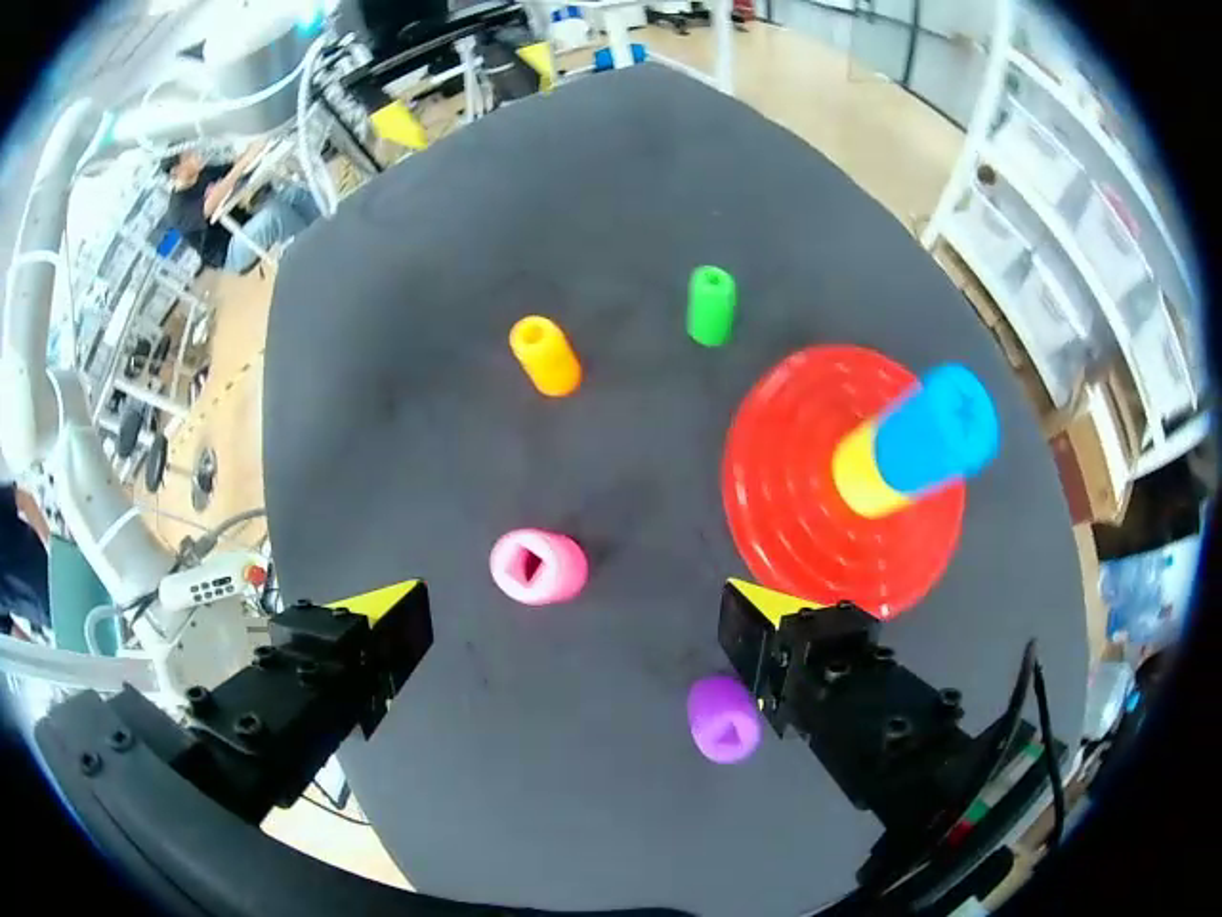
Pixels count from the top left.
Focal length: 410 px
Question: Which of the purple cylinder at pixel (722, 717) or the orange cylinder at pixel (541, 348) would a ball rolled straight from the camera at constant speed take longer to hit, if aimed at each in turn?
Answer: The orange cylinder.

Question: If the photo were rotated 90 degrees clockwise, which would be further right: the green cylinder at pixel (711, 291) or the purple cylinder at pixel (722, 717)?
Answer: The green cylinder.

